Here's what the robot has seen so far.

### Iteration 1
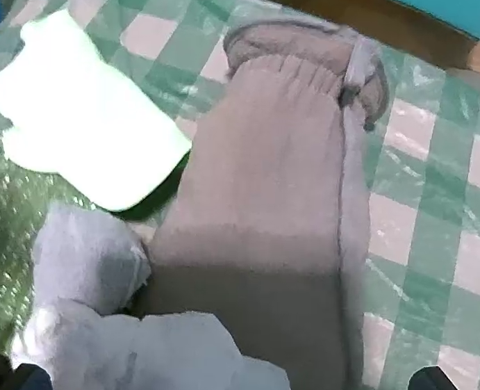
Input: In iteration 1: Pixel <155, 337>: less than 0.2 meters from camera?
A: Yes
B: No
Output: A

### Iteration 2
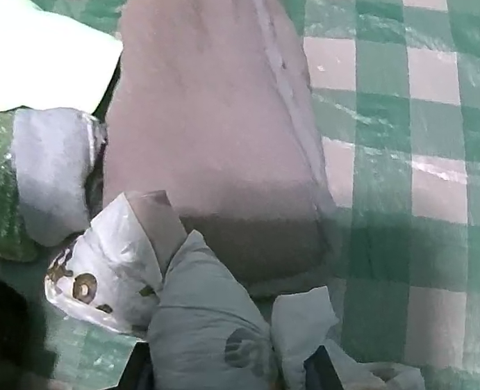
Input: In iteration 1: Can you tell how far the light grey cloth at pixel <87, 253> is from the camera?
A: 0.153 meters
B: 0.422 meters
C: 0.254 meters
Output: A

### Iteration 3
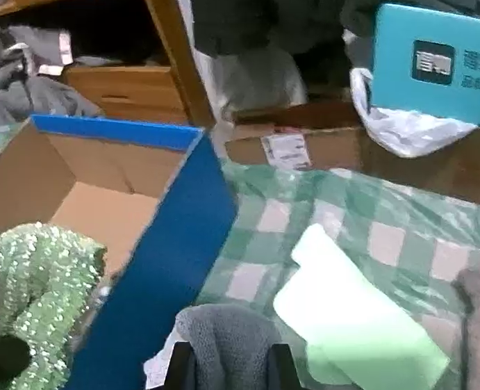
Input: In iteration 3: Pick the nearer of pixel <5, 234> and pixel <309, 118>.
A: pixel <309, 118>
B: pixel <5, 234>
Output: B
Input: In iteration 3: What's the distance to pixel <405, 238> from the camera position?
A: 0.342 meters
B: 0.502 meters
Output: A
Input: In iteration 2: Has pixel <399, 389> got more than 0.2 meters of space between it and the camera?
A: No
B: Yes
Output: A
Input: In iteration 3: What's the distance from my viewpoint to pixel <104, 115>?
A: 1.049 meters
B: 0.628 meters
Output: A
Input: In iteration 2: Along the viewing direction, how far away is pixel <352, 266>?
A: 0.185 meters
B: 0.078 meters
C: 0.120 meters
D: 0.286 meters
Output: A
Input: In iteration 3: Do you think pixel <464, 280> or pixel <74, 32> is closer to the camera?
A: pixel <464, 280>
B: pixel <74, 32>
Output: A
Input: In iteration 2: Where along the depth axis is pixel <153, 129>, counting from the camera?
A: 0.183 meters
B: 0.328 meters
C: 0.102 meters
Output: A
